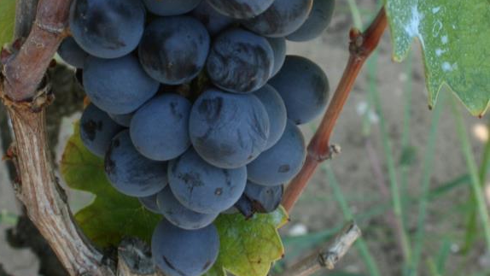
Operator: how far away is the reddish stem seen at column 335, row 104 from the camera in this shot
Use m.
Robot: 0.33
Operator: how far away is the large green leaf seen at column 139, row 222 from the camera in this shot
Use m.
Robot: 0.32
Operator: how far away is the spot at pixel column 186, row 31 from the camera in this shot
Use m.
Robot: 0.27
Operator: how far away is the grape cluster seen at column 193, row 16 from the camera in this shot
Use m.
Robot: 0.27
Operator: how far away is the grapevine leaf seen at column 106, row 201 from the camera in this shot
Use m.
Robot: 0.32
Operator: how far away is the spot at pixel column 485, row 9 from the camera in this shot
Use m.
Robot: 0.27
